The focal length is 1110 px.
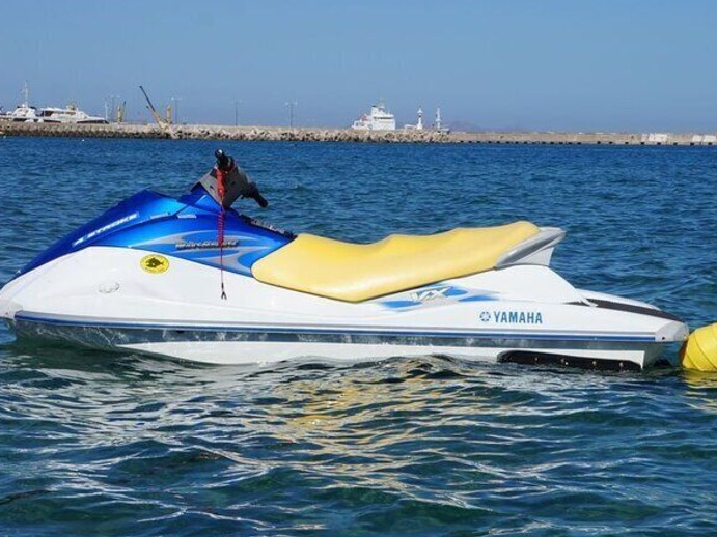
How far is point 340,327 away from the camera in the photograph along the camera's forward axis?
788cm

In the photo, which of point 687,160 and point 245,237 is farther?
point 687,160

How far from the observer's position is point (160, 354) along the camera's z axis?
808 cm

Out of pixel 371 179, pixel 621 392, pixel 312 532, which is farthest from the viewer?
pixel 371 179

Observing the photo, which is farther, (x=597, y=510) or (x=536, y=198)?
(x=536, y=198)

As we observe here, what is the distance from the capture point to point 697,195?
32.2 metres

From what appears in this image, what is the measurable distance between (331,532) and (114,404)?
2.49 metres

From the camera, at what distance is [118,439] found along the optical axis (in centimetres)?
642

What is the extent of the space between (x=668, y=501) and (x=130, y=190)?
26551mm

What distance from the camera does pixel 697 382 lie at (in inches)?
317

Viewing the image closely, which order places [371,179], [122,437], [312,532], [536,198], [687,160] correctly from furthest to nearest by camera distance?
[687,160]
[371,179]
[536,198]
[122,437]
[312,532]

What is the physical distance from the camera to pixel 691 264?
577 inches

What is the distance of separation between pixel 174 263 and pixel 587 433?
3178mm

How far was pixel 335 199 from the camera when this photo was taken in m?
27.4

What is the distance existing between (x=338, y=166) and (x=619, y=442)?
4968 cm

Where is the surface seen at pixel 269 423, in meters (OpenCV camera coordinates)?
(-0.54, 0.94, 6.72)

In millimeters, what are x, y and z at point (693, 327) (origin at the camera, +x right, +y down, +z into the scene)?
(3138, 549, 10334)

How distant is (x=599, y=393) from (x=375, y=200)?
19.8 meters

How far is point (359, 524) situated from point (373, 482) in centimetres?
50

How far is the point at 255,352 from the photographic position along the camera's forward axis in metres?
7.99

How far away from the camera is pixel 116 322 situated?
7967mm

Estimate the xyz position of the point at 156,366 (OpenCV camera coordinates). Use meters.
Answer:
(-1.45, 0.70, 7.96)

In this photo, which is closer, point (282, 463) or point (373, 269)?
point (282, 463)
